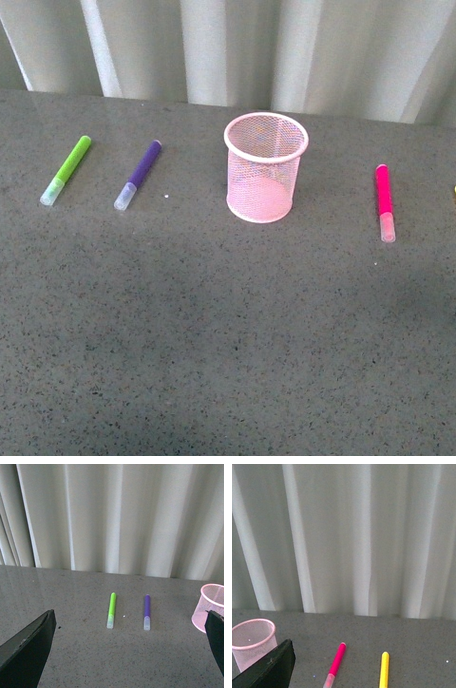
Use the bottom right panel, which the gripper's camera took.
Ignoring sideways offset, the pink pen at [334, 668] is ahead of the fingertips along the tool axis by 24.8cm.
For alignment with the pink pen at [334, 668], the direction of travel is left.
